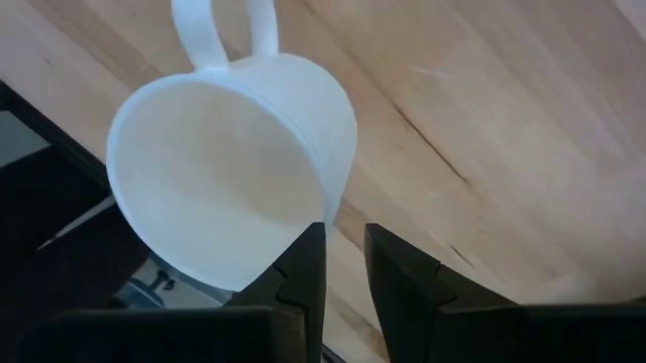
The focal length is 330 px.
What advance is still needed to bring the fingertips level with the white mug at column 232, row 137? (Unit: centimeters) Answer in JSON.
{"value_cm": 5.6}
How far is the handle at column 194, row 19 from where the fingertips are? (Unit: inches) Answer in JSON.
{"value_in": 3.4}
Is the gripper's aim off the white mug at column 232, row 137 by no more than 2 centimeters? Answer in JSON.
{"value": false}
